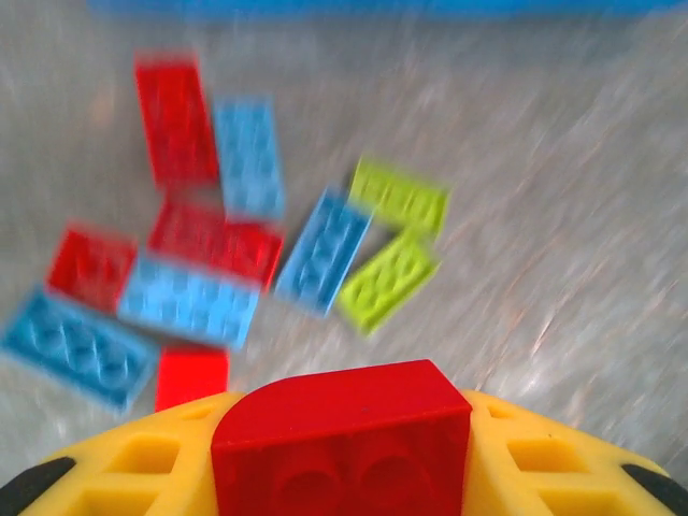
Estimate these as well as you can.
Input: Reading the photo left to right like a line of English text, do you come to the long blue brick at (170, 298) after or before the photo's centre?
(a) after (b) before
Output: (b) before
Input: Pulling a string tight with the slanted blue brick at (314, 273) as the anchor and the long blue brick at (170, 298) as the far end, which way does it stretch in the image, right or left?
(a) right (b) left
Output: (b) left
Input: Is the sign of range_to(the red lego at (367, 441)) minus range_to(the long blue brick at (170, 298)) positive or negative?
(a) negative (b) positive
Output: (a) negative
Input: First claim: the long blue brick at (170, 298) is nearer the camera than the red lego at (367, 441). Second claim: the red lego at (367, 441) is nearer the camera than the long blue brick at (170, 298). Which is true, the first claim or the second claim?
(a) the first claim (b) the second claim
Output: (b) the second claim
